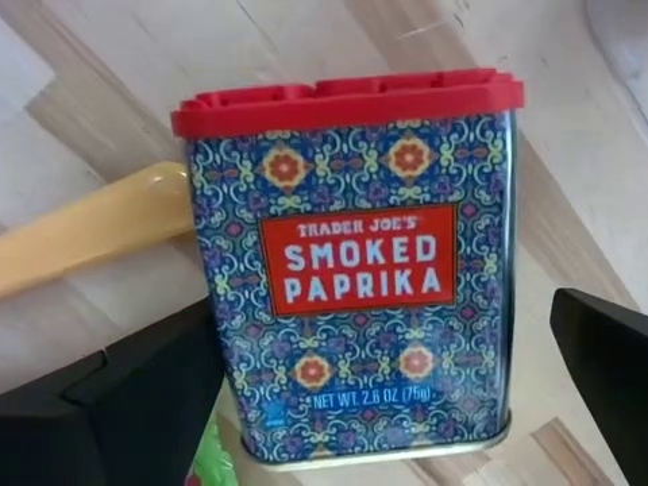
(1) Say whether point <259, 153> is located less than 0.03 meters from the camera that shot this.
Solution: Nope
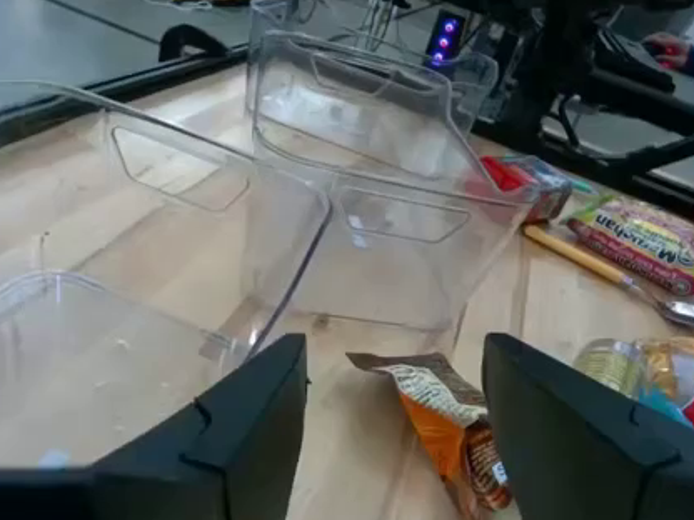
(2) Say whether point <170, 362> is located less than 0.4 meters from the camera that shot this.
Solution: Yep
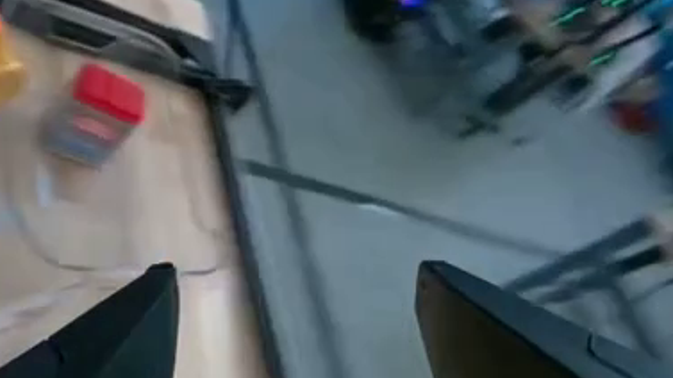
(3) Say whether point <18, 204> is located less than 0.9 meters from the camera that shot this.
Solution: Yep
